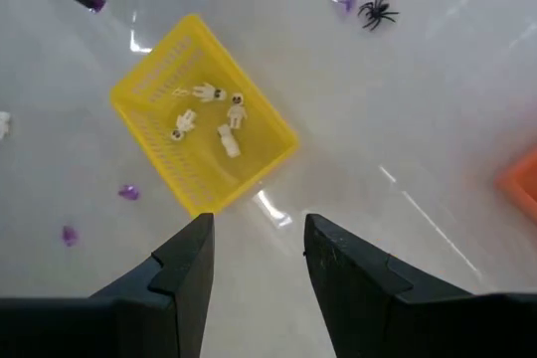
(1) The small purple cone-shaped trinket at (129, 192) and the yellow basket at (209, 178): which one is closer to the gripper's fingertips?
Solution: yellow basket
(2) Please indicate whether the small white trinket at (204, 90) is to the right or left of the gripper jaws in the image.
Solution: left
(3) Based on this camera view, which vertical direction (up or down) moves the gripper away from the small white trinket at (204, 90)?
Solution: down
